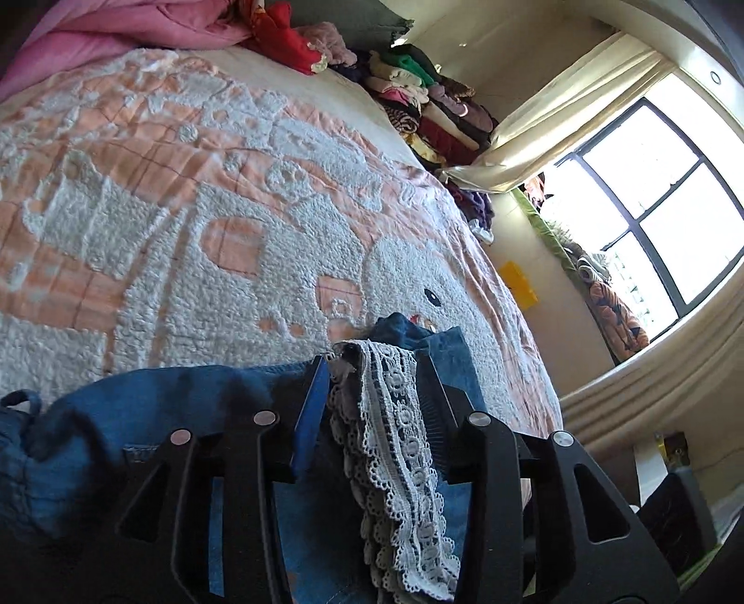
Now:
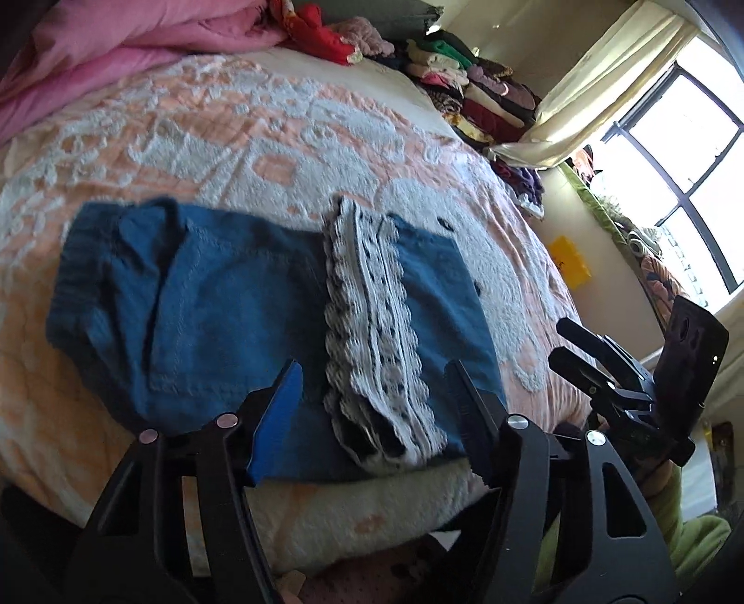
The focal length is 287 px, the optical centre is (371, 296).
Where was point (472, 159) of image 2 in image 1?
[438, 193]
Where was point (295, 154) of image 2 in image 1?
[260, 215]
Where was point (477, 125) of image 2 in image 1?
[431, 145]
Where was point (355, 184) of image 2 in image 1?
[338, 260]
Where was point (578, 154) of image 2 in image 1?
[531, 179]
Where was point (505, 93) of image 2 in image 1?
[463, 114]
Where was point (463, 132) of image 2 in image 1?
[417, 152]
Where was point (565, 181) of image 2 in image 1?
[515, 206]
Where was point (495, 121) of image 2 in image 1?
[450, 142]
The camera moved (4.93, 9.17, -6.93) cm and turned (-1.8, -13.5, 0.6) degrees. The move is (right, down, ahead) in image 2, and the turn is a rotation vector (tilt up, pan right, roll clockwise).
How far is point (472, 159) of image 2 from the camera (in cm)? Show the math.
In image 1: (438, 193)
Lens distortion: too large to triangulate
Estimated depth: about 72.4 cm
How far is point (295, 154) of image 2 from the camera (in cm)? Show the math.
In image 1: (260, 215)
Lens distortion: too large to triangulate
Estimated depth: about 29.5 cm
